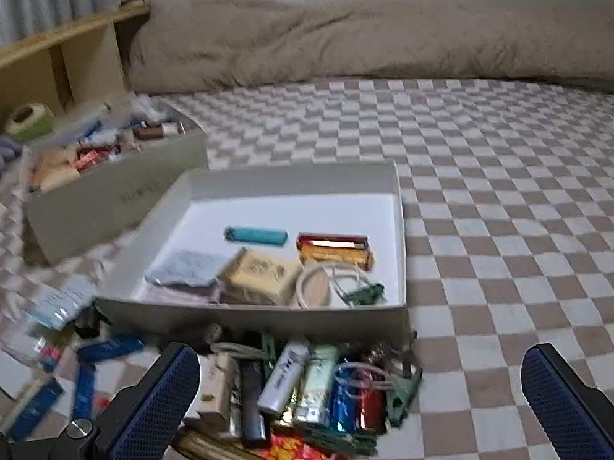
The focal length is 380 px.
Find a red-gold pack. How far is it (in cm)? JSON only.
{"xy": [336, 248], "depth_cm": 41.9}
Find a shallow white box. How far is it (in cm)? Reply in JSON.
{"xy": [297, 177], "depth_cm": 52.8}
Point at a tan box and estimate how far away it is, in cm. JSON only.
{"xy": [258, 274], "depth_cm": 36.2}
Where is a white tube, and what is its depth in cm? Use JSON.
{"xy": [285, 378], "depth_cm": 28.0}
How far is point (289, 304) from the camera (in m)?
0.35
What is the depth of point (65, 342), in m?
0.31
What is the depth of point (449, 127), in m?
0.73
